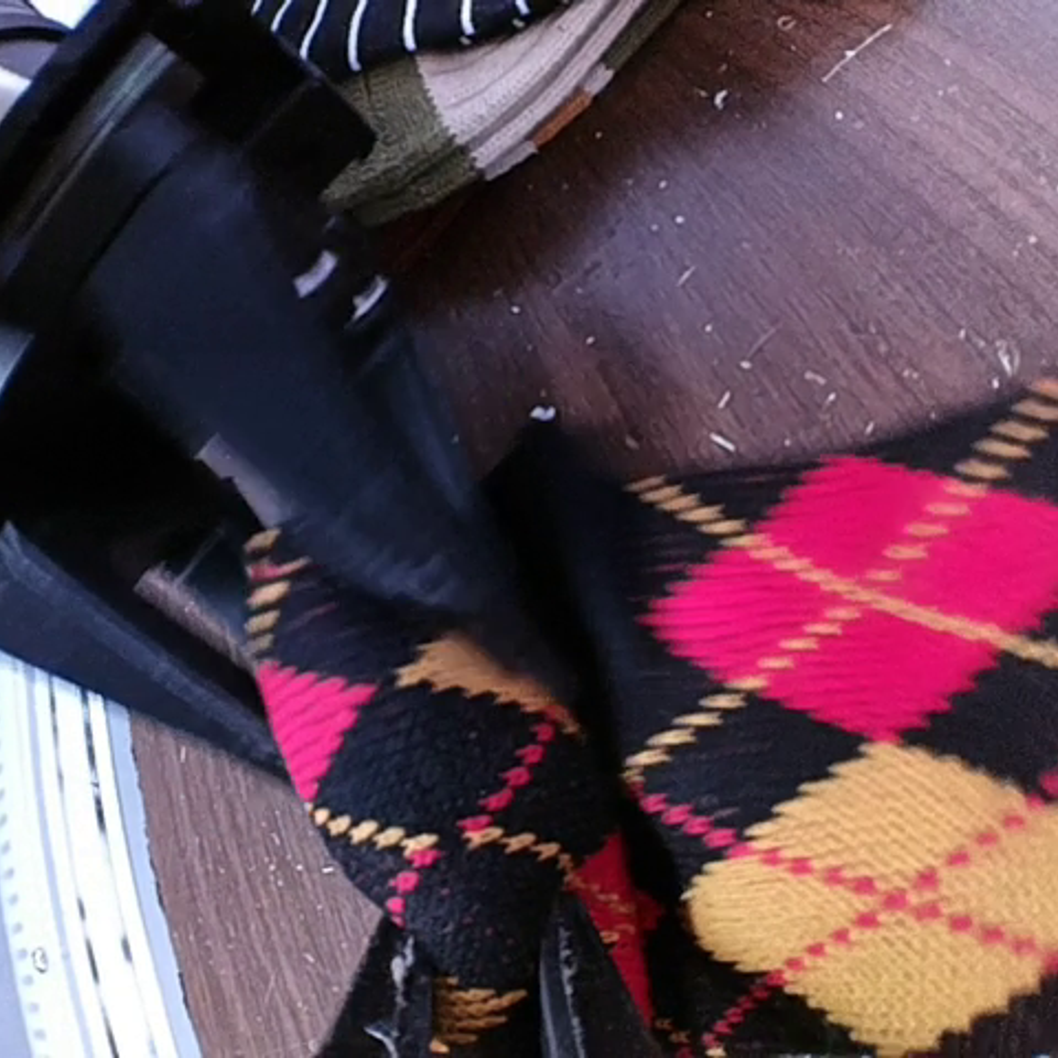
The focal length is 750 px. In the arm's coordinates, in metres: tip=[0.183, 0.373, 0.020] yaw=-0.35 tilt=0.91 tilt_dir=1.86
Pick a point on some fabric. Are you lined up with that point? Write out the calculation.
Fabric: at (459, 120)
Where the gripper would land, going straight down: (558, 901)
Offset right in the image ≈ 0.000 m
Offset up in the image ≈ 0.133 m
Image right, in the arm's axes = (cos(yaw), sin(yaw)) = (cos(-0.35), sin(-0.35)) = (0.939, -0.343)
Image up, in the arm's axes = (-sin(yaw), cos(yaw)) = (0.343, 0.939)
Move = offset right × image right + offset up × image up = 0.000 × (0.939, -0.343) + 0.133 × (0.343, 0.939) = (0.046, 0.125) m
New position = tip + move = (0.183, 0.373) + (0.046, 0.125) = (0.229, 0.498) m
Length of the move = √(0.046² + 0.125²) = 0.133 m
Lined up (within 0.02 m)? 0.133 ≥ 0.02, so no
